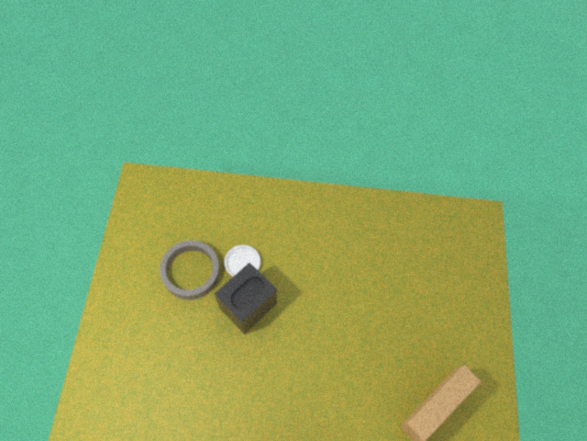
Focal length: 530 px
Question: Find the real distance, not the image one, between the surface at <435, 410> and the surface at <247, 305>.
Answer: Approx. 0.307 m

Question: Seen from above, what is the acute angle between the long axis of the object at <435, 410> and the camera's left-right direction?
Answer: Approx. 42°

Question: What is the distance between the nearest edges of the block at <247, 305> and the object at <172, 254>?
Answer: Approx. 0.030 m

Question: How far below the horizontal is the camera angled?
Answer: Approx. 65°

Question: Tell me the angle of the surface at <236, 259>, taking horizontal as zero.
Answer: Approx. 1°

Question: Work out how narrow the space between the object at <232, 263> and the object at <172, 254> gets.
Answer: Approx. 0.010 m

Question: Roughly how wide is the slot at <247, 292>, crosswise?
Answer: Approx. 0.030 m

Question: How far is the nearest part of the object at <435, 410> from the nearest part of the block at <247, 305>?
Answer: Approx. 0.261 m

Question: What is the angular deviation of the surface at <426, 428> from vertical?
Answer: Approx. 90°

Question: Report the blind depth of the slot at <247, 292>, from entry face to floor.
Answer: Approx. 0.010 m

